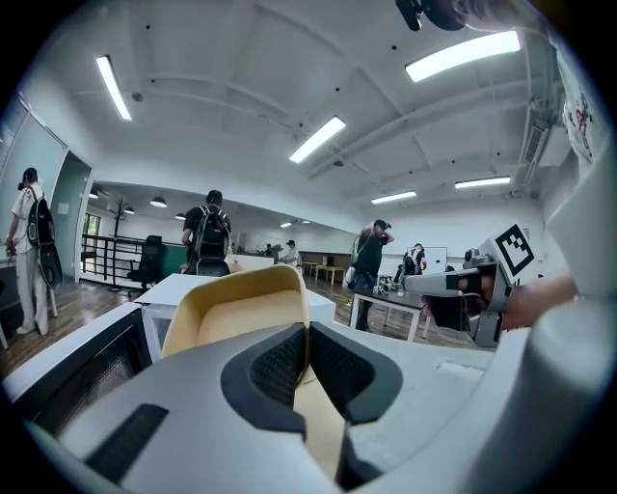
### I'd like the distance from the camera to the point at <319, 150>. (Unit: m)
The depth is 3.16 m.

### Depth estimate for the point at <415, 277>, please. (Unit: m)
I'd say 0.19 m.

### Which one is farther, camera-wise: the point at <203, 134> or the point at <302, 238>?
The point at <302, 238> is more distant.

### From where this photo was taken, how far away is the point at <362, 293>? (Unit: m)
Roughly 1.69 m from the viewpoint.

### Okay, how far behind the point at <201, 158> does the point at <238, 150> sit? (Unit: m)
The gap is 0.45 m.

